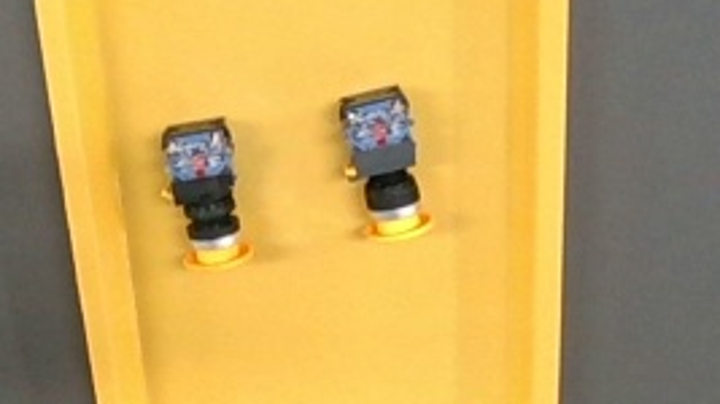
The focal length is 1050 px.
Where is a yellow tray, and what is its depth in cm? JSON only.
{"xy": [349, 359], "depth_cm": 62.3}
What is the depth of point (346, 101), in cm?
55.4
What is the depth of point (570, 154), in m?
0.576
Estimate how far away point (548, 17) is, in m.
0.520
